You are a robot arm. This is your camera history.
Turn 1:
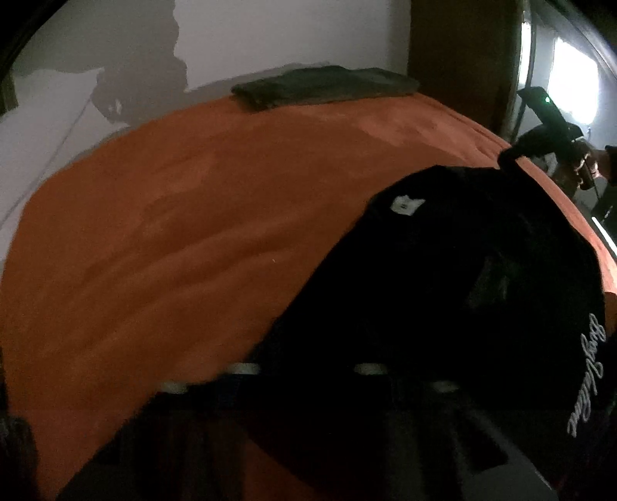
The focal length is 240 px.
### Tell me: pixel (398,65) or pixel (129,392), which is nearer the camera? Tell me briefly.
Pixel (129,392), by the look of it.

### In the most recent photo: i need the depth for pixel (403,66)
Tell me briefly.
836 mm.

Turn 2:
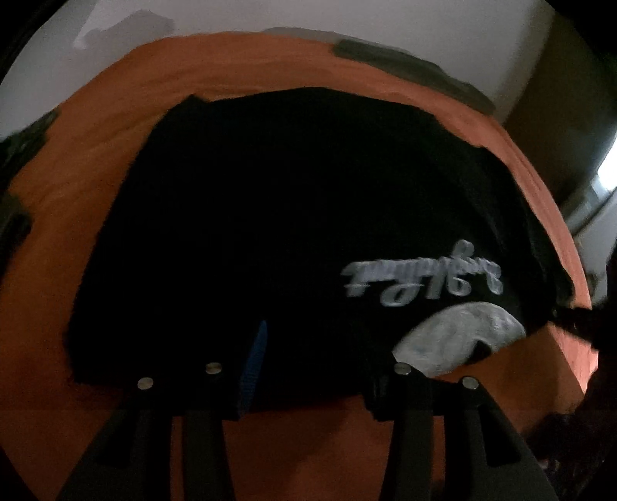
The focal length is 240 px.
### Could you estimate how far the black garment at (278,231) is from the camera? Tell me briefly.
It's 136 mm away.

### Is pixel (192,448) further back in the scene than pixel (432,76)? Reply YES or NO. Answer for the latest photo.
NO

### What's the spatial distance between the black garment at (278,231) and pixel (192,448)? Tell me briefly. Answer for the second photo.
Somewhere around 116 mm.

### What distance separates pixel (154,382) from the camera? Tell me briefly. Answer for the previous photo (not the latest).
154 mm.

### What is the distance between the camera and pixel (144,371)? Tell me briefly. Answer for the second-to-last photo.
Roughly 158 mm from the viewpoint.

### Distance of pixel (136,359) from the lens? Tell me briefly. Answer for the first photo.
Estimated at 164 mm.

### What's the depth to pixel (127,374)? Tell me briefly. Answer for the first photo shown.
Approximately 155 mm.

